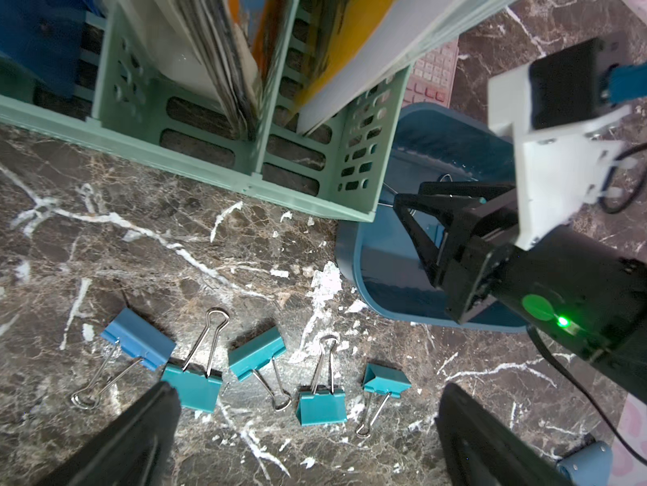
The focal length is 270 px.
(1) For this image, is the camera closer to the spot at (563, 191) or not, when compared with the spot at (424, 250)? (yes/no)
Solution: yes
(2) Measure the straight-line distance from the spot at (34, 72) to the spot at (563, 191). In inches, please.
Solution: 12
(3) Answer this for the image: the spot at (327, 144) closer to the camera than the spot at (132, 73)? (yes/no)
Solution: no
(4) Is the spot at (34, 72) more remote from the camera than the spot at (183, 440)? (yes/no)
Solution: no
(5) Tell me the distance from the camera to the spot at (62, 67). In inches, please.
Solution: 7
